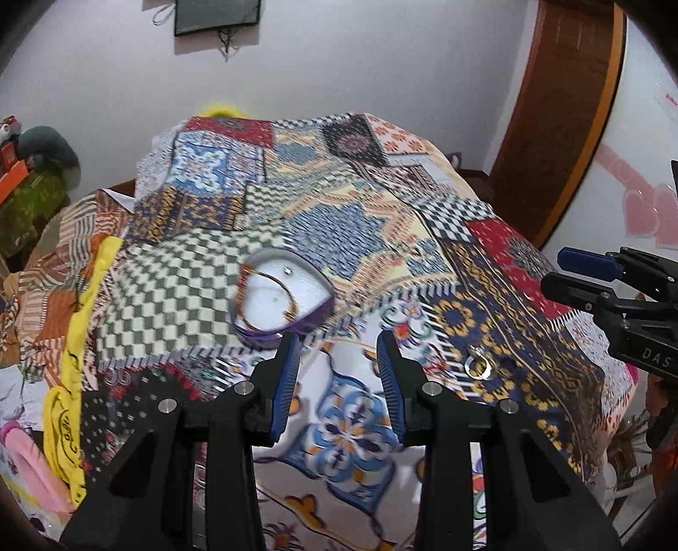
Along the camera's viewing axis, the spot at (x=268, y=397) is 2.9 in out.
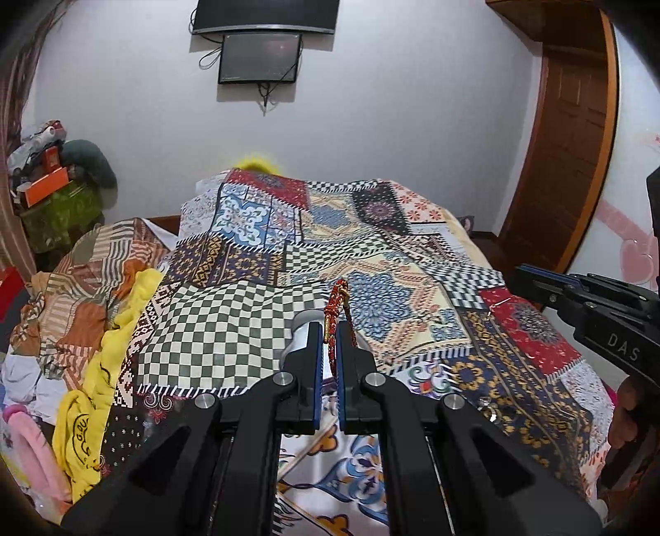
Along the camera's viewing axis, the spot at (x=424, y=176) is 61.7 in out.
